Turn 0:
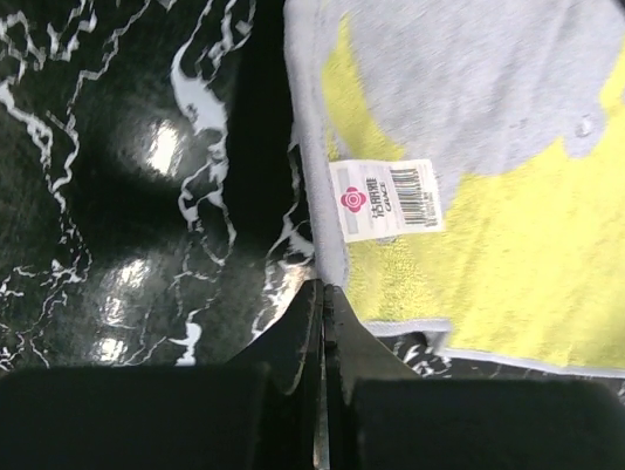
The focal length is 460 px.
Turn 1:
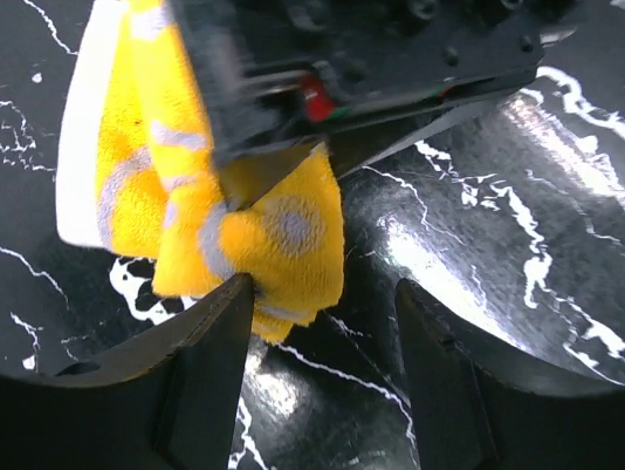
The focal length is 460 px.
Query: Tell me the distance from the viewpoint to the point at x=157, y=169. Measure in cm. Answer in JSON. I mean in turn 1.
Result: {"value_cm": 16.1}
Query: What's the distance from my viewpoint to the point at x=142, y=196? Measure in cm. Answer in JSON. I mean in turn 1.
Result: {"value_cm": 17.8}
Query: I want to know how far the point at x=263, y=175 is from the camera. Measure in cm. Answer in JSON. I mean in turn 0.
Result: {"value_cm": 20.0}
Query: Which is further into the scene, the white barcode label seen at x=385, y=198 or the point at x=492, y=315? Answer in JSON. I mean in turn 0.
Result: {"value": "point at x=492, y=315"}
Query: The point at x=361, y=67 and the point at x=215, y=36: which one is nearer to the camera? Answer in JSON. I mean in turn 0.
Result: {"value": "point at x=215, y=36"}
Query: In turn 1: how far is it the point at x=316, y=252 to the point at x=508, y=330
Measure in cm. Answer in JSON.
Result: {"value_cm": 9.4}
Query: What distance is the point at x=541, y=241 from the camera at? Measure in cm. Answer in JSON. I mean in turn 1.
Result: {"value_cm": 18.4}
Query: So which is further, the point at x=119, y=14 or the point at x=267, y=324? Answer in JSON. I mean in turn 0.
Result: {"value": "point at x=119, y=14"}
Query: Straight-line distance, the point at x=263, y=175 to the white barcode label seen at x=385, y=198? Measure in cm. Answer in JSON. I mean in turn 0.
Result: {"value_cm": 6.9}
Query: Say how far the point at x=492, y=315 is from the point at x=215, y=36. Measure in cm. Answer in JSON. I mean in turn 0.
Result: {"value_cm": 24.8}
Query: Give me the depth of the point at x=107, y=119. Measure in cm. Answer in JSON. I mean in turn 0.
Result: {"value_cm": 16.5}
